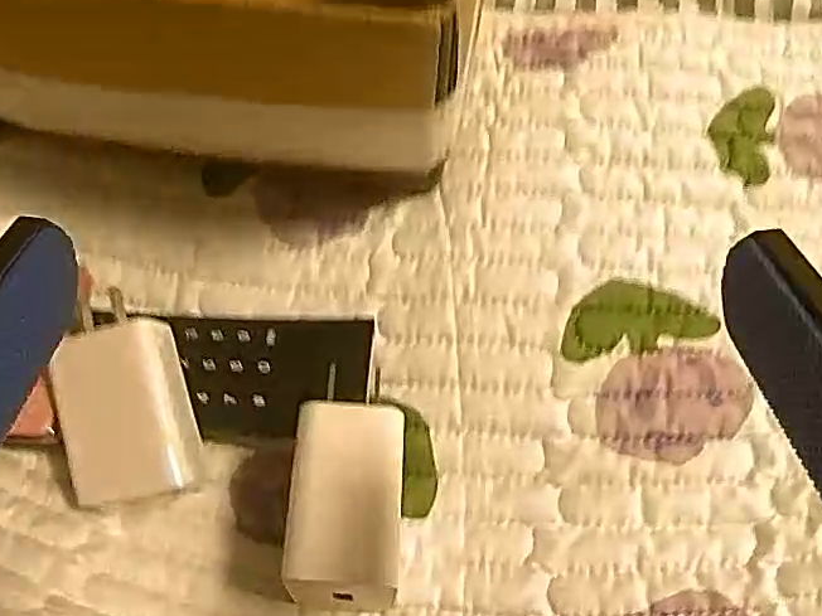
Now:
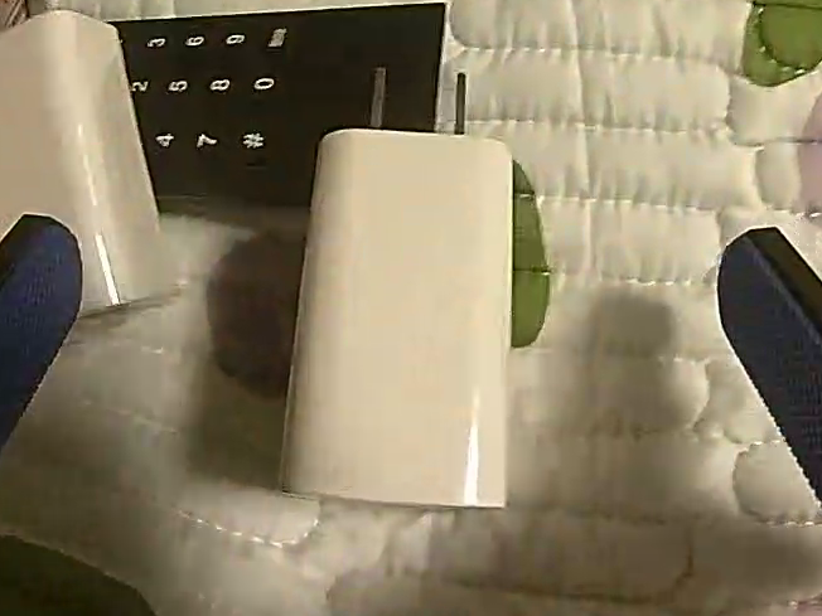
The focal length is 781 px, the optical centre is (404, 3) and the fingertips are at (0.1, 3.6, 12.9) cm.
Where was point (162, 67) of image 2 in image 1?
[196, 350]
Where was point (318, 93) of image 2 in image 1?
[296, 371]
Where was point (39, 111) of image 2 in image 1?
[124, 378]
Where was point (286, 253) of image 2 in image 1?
[279, 466]
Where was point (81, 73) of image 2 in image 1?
[153, 359]
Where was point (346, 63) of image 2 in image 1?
[312, 354]
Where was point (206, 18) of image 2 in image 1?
[223, 319]
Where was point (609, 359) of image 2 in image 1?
[474, 523]
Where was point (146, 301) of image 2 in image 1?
[192, 486]
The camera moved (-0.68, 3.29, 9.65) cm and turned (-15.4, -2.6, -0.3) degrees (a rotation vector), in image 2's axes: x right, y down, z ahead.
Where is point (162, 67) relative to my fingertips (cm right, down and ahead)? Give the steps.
In image 1: (196, 350)
Lens distortion: too large to triangulate
Estimated depth ≈ 14.7 cm
Right of the camera ≈ -4.7 cm
Down from the camera ≈ 1.3 cm
From the fingertips = (right, down, depth) - fingertips = (-4.7, 1.3, 14.7) - (0.1, 3.6, 12.9) = (-4.8, -2.3, 1.8) cm
Between the fingers? no
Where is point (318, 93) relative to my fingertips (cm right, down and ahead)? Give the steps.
In image 1: (296, 371)
Lens distortion: too large to triangulate
Estimated depth ≈ 13.7 cm
Right of the camera = (x - centre x) * depth / focal length = (318 - 404) * 13.7 / 781 = -1.5 cm
Down from the camera = (y - centre y) * depth / focal length = (93 - 3) * 13.7 / 781 = 1.6 cm
From the fingertips = (right, down, depth) - fingertips = (-1.5, 1.6, 13.7) - (0.1, 3.6, 12.9) = (-1.6, -2.0, 0.8) cm
Between the fingers? maybe
